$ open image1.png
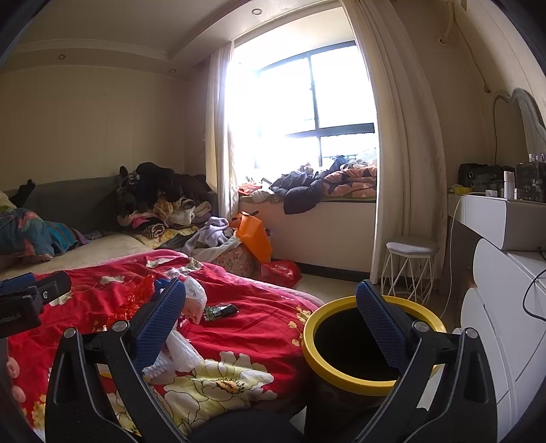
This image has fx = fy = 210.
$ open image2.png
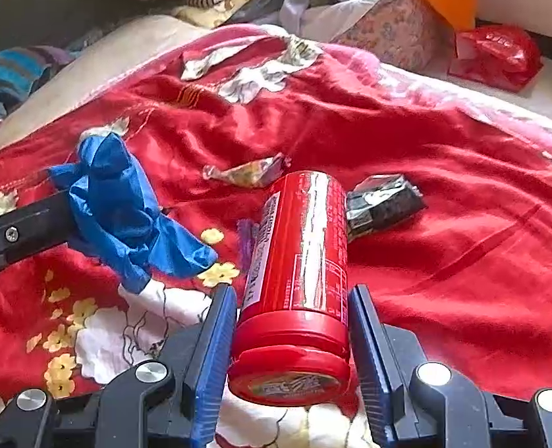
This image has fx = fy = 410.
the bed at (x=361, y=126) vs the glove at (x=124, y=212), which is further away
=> The bed
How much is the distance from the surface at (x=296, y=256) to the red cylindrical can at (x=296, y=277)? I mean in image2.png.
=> About 0.01 m
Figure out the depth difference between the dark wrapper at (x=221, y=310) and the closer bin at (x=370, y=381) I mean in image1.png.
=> About 0.21 m
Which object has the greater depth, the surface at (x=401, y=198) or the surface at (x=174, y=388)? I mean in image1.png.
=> The surface at (x=401, y=198)
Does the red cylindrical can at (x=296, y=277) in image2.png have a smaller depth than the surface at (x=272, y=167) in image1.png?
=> Yep
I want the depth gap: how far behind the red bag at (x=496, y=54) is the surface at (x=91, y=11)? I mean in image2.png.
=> About 0.56 m
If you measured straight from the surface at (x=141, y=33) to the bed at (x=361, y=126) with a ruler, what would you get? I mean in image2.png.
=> About 1.23 m
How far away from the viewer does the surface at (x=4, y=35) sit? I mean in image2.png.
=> About 1.56 m
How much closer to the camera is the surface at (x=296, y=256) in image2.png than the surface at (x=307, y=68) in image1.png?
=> 2.05 m
